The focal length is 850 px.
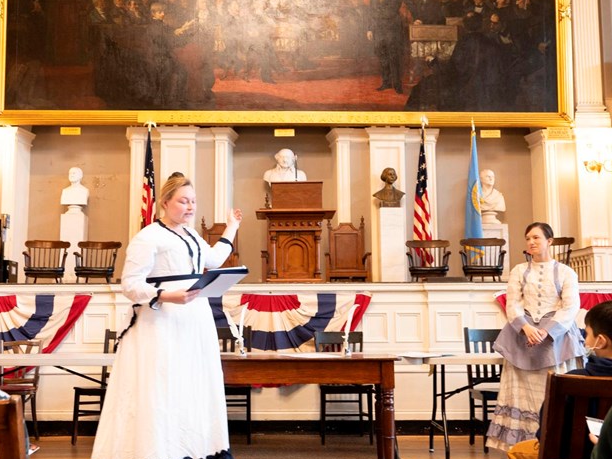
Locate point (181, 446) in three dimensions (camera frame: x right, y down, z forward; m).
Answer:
(-0.63, 1.10, 4.26)

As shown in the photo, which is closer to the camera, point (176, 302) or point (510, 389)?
point (176, 302)

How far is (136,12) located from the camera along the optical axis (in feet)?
39.8

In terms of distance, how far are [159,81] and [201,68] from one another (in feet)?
2.08

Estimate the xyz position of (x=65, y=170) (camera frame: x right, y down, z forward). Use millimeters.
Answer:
(-3668, -900, 12729)

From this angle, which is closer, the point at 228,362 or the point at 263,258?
the point at 228,362

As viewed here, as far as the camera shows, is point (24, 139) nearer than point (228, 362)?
No

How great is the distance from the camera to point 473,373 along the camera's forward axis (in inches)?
307

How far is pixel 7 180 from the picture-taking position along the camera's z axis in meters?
11.8

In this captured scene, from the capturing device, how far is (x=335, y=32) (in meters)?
12.3

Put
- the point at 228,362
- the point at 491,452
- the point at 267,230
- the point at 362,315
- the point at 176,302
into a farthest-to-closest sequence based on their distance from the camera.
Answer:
1. the point at 267,230
2. the point at 362,315
3. the point at 491,452
4. the point at 228,362
5. the point at 176,302

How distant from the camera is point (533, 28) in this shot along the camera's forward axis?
12.3m

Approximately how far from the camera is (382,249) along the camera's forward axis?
11.9 m

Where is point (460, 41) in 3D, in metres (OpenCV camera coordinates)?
(2.22, -2.71, 12.29)

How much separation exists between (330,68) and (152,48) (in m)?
2.58

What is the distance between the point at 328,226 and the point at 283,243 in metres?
1.56

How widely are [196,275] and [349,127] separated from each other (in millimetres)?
8441

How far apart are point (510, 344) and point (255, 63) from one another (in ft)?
25.0

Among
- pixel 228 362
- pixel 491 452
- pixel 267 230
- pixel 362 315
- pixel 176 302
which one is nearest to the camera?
pixel 176 302

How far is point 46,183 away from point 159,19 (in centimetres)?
301

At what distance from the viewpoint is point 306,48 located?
12.3 metres

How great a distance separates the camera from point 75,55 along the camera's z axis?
12.0 m

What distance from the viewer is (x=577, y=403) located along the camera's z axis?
9.53ft
